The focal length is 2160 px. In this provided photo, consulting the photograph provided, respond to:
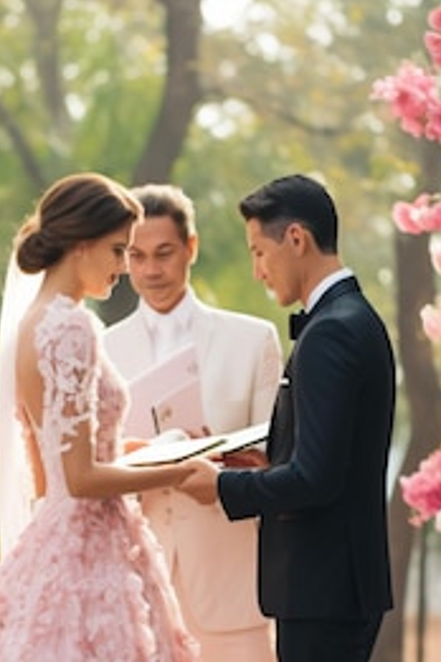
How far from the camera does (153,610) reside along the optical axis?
15.1 feet

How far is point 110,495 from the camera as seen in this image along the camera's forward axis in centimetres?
457

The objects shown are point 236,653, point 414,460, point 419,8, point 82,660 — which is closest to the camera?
point 82,660

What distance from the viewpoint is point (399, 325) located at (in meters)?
14.4

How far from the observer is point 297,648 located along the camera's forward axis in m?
4.71

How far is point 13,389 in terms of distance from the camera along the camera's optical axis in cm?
468

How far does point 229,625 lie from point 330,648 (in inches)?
30.3

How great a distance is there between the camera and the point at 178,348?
567 centimetres

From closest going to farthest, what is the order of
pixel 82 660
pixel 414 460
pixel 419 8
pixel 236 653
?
pixel 82 660 < pixel 236 653 < pixel 414 460 < pixel 419 8

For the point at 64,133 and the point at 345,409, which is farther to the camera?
the point at 64,133

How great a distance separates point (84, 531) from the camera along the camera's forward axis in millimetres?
4544

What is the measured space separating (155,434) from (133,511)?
82 cm

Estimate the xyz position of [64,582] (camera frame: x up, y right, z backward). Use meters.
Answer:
(-0.52, -0.32, -4.44)

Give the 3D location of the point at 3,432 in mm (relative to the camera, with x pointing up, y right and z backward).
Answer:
(-226, -485, -4827)

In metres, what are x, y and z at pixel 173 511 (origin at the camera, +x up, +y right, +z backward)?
(-0.46, -0.12, -5.53)

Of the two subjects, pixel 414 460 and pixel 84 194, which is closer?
pixel 84 194

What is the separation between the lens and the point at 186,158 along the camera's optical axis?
57.0 ft

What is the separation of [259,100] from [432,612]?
12.9 metres

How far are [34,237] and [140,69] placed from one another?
14.4m

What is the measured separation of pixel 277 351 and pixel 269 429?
833 mm

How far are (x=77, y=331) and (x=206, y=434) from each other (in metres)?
1.02

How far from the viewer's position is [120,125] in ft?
56.3

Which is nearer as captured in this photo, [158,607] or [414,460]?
[158,607]
